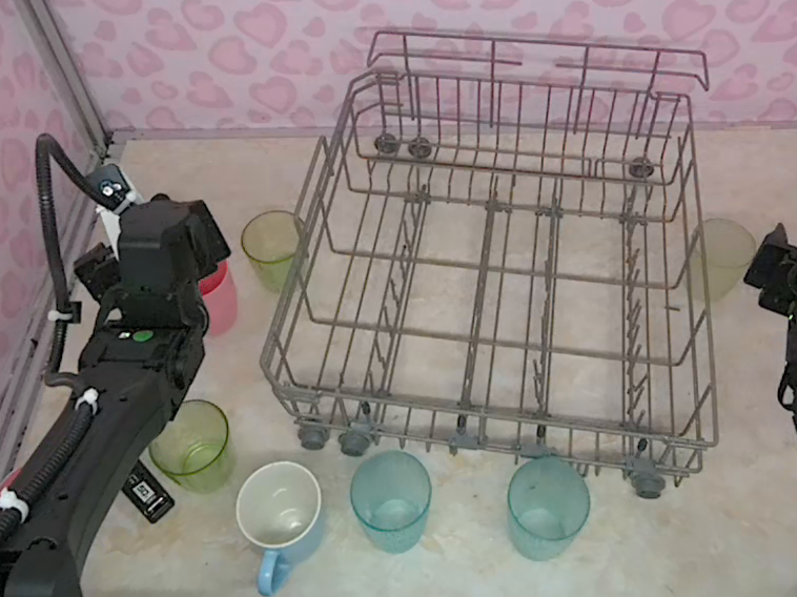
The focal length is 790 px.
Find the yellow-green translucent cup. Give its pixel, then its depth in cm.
(272, 262), 98.0 cm
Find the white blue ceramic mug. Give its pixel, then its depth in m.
(273, 496), 0.781 m
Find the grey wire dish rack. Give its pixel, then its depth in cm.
(492, 241), 105.2 cm
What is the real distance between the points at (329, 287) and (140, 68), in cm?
44.9
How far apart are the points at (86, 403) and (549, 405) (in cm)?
53.4
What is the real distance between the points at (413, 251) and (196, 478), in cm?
38.4
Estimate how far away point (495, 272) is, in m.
1.020
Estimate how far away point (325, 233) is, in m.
1.008
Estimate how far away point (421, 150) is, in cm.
116.3
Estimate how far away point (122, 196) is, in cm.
69.9
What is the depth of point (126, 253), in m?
0.631
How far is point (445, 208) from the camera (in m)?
1.098
